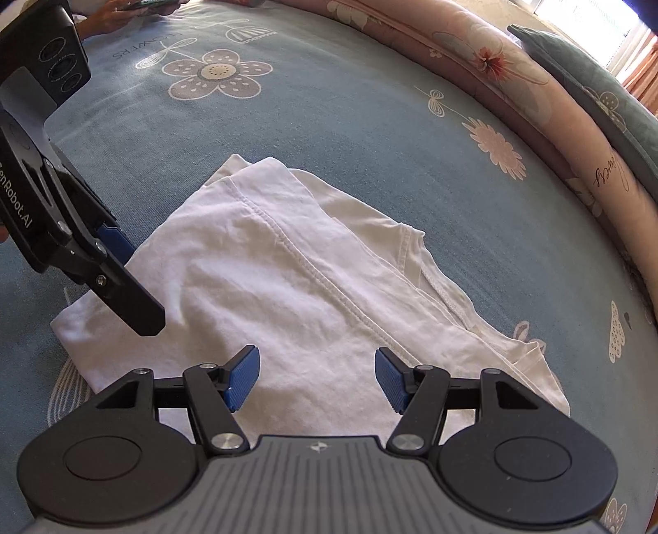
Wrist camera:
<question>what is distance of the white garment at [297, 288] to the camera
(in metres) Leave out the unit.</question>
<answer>0.227</answer>
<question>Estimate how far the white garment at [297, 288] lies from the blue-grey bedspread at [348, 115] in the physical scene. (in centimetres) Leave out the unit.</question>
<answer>25.9</answer>
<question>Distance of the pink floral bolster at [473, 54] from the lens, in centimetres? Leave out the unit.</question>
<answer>44.7</answer>
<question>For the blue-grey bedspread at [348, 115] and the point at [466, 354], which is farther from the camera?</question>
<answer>blue-grey bedspread at [348, 115]</answer>
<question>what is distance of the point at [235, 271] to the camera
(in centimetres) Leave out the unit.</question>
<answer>21.9</answer>
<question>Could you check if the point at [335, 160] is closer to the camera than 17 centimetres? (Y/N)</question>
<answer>N</answer>
